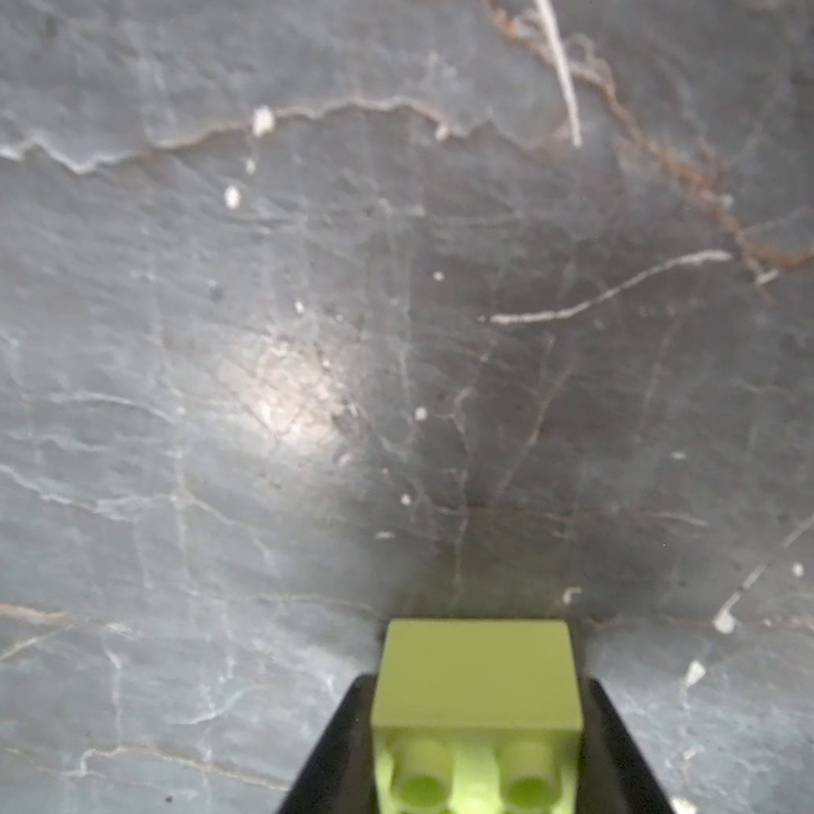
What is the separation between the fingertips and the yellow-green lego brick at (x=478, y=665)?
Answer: 1.3 cm
